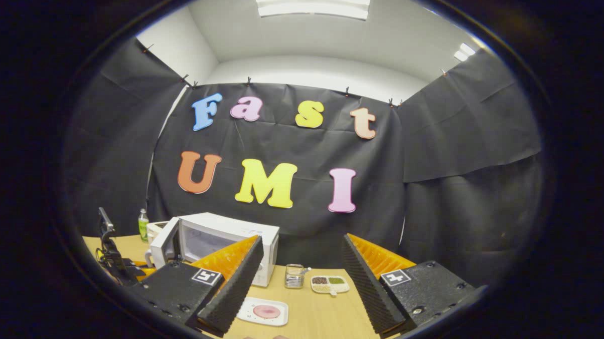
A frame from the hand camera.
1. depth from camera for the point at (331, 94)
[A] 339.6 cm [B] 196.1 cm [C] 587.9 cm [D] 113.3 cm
D
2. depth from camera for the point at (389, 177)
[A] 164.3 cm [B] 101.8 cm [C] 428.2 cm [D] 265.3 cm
B
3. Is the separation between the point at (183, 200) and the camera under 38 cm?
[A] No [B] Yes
A
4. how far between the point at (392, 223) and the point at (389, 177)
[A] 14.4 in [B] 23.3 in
A
